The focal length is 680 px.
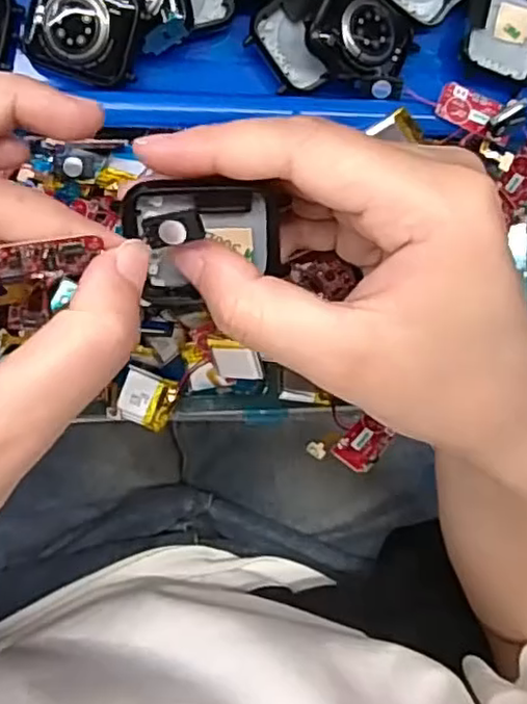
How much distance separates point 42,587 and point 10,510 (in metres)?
0.049

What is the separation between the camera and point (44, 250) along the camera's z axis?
15.4 centimetres

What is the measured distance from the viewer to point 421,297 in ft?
0.543

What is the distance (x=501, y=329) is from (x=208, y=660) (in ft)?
0.646

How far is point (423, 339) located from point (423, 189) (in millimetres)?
38

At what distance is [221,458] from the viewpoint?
0.425m

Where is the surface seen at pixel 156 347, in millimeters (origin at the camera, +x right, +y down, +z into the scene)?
(-41, -3, 259)

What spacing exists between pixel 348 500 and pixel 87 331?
0.307 meters

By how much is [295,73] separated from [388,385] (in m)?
0.138

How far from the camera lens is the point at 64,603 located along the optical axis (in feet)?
1.242

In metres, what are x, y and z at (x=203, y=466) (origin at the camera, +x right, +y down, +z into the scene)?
(-0.037, 0.067, 0.431)

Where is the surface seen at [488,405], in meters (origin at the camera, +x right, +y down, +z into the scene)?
(0.058, 0.013, 0.180)

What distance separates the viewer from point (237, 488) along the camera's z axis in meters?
0.426

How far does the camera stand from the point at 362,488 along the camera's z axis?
43.1 centimetres

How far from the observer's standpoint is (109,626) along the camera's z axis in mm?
333

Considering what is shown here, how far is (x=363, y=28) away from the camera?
9.40 inches

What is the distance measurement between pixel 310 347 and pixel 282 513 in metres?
0.269

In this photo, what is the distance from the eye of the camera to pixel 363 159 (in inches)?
6.08
